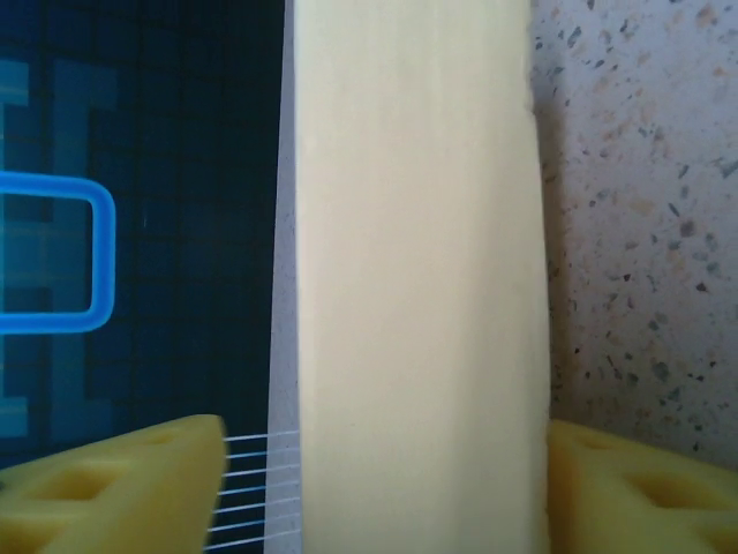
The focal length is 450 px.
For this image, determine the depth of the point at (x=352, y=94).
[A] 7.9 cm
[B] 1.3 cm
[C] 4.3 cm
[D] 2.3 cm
A
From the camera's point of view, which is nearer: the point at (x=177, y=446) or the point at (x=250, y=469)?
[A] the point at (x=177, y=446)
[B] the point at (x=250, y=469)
A
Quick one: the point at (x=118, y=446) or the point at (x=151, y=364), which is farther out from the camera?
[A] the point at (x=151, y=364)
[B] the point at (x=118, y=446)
A
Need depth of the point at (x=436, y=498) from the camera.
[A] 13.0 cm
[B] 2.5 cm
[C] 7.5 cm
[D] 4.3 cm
C
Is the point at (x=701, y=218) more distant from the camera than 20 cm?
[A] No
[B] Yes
A
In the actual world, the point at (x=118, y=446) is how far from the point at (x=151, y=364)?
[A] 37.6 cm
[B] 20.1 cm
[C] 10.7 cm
A
